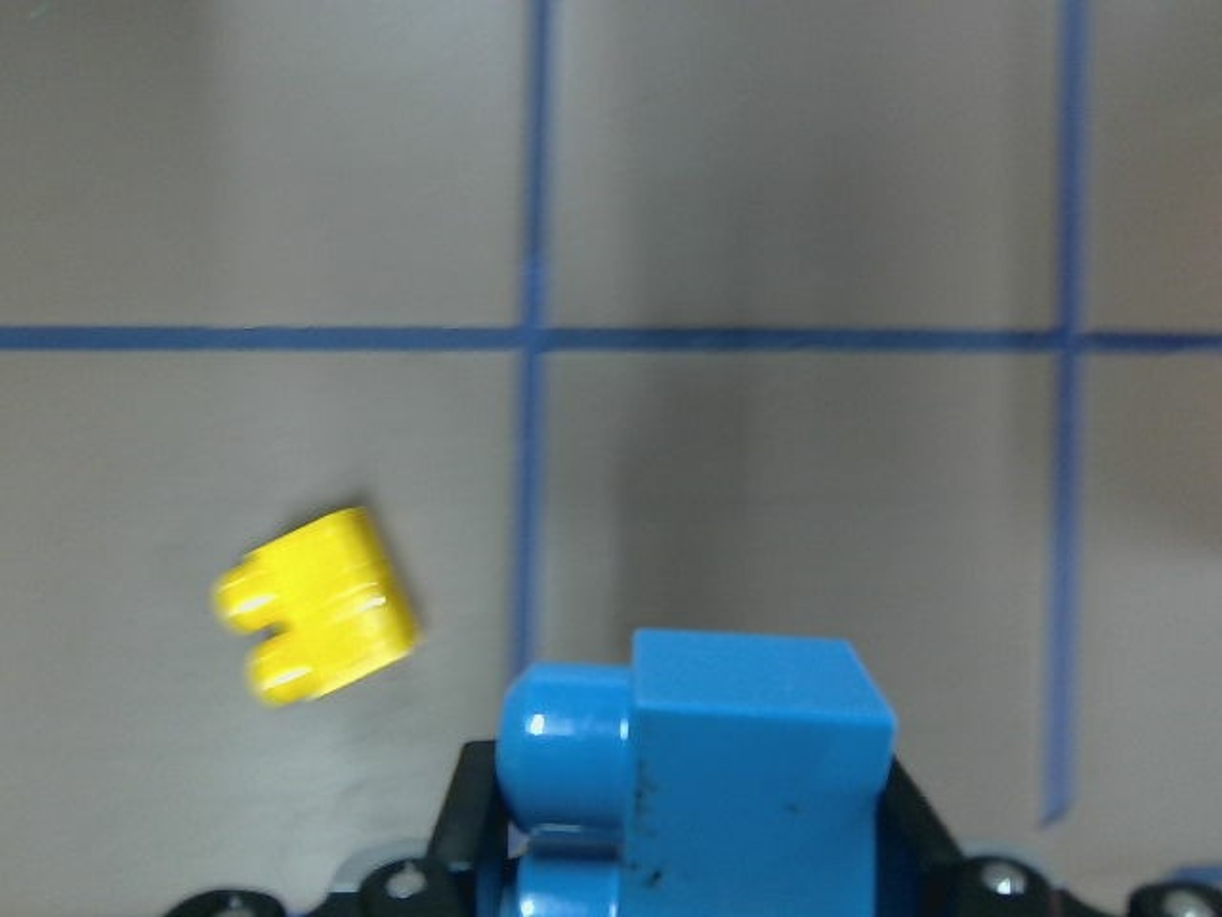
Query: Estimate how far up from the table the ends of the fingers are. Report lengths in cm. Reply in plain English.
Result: I'd estimate 22.1cm.
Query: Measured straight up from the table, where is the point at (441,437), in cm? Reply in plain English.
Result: It's 0.0cm up.
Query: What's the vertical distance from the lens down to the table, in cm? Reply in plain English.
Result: The camera is at 38.0cm.
